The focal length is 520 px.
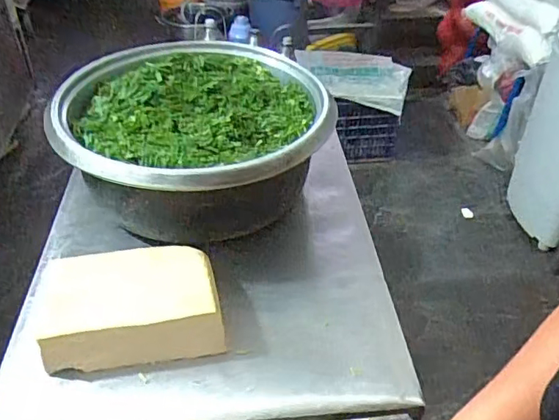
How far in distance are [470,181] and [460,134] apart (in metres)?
0.315

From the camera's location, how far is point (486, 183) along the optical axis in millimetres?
2104

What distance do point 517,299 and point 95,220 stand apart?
146.1 cm

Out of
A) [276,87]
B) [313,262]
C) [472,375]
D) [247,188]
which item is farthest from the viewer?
[472,375]

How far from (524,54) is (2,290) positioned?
2127mm

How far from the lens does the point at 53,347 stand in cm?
59.2

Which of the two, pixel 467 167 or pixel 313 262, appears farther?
pixel 467 167

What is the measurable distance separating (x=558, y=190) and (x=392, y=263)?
0.633m

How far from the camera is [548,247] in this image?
186.3 centimetres

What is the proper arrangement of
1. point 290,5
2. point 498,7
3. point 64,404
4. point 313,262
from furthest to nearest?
1. point 290,5
2. point 498,7
3. point 313,262
4. point 64,404

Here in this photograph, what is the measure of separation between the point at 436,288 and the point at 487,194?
0.517 metres

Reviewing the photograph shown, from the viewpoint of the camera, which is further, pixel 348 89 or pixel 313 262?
pixel 348 89

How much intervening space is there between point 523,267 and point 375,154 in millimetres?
747

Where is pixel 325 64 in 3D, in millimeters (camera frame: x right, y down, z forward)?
(189, -598, 2161)

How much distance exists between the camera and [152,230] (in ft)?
2.520

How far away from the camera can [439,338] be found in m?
1.697

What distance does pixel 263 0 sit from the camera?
109.51 inches

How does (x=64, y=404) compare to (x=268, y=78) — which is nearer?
(x=64, y=404)

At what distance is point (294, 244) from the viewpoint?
78.5 centimetres

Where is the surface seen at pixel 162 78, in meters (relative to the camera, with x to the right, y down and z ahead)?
(-0.180, -0.201, 0.804)

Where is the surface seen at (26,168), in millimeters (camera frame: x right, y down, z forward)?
(-1073, -176, 2221)

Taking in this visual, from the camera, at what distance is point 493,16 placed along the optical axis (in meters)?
2.130

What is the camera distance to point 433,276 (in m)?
1.843
